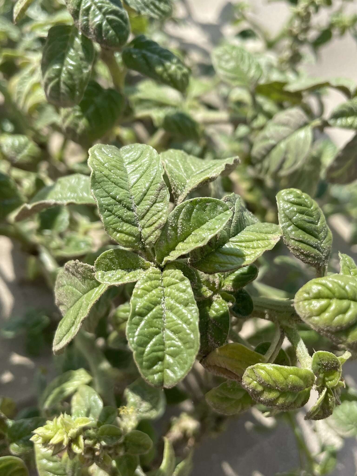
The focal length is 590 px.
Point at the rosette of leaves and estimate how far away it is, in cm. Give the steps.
Location: (160, 262)
Edge pixels: (154, 150), (171, 386)
Size in the image = sqrt((171 - 154)**2 + (386 - 150)**2) = 237 px
True size ~ 6.2 cm
Distance from the camera = focal length * true size / size in the image = 590 * 6.2 / 237 = 15.4 cm
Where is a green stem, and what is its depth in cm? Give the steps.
Location: (298, 347)
Edge pixels: (287, 326), (310, 369)
Size in the image = sqrt((310 - 287)**2 + (369 - 326)**2) = 49 px
True size ~ 1.3 cm
Distance from the camera = focal length * true size / size in the image = 590 * 1.3 / 49 = 15.7 cm
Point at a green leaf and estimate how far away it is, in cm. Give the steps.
Location: (163, 326)
Edge pixels: (163, 269), (164, 386)
Size in the image = sqrt((164 - 163)**2 + (386 - 269)**2) = 117 px
True size ~ 2.9 cm
Distance from the camera = focal length * true size / size in the image = 590 * 2.9 / 117 = 14.6 cm
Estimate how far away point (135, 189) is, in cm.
15.6
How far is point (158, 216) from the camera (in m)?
0.153
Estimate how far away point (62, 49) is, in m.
0.183
